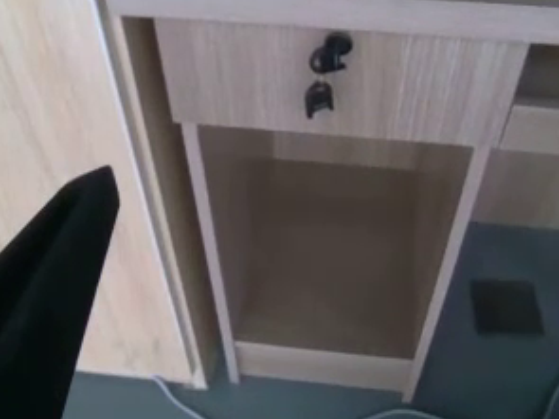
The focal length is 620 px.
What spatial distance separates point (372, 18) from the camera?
1.489ft

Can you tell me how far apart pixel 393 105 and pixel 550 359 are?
67.3 cm

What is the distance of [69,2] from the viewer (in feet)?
1.554

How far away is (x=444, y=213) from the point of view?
706 millimetres

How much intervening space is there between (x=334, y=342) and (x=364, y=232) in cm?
20.4

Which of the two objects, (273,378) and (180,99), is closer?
(180,99)

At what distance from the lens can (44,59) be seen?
51.5 centimetres

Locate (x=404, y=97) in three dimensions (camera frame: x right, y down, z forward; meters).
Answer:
(0.106, -0.093, 0.519)

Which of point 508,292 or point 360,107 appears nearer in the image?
point 360,107

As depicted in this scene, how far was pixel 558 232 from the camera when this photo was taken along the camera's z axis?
114.7cm

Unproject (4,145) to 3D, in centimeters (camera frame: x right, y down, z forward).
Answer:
(-26.0, -6.0, 59.1)

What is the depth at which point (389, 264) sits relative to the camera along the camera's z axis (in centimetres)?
98.1

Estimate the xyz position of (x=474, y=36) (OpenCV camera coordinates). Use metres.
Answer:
(0.145, -0.127, 0.454)

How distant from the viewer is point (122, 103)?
54.2 centimetres

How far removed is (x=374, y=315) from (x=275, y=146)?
34.8 centimetres

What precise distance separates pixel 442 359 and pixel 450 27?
0.684 metres

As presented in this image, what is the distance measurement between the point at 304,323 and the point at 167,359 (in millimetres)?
205

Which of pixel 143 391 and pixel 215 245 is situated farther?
pixel 143 391

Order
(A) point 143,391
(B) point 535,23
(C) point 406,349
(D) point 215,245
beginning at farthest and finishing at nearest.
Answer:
(A) point 143,391, (C) point 406,349, (D) point 215,245, (B) point 535,23

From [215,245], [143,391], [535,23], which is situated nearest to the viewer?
[535,23]

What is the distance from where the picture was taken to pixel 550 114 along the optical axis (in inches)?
20.34

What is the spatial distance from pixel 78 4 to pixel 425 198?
0.551 m

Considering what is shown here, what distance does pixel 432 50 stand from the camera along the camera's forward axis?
1.581 feet
